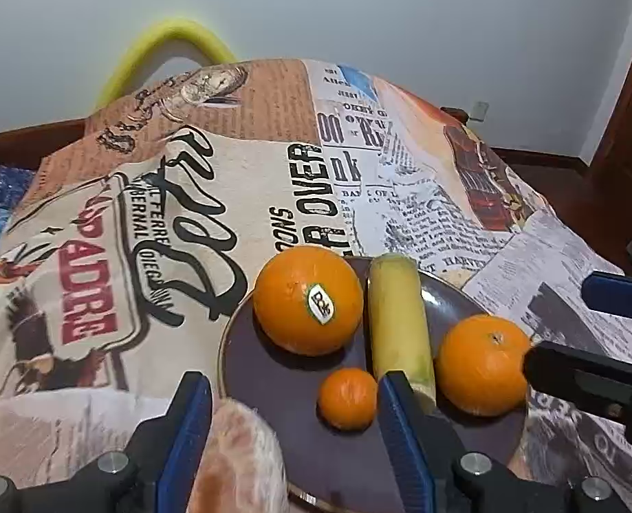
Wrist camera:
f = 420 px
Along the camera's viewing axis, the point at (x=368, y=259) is 12.4 inches out.
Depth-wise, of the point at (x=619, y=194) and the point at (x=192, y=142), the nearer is the point at (x=192, y=142).
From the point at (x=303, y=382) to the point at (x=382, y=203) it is 9.6 inches.
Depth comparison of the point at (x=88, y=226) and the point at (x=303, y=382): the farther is the point at (x=88, y=226).
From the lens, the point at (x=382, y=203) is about 17.1 inches away.
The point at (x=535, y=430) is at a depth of 9.0 inches.
